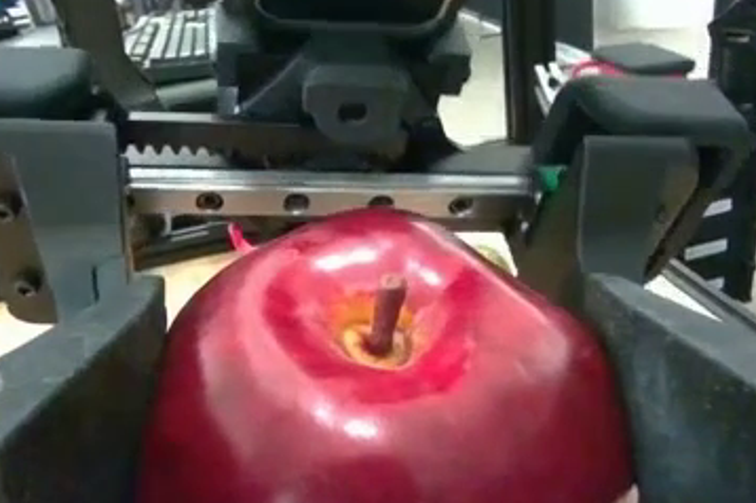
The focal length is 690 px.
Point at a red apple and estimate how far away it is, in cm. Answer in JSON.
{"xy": [387, 419], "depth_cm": 7.8}
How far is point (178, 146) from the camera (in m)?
0.152
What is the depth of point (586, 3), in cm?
357.6
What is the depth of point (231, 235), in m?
0.577
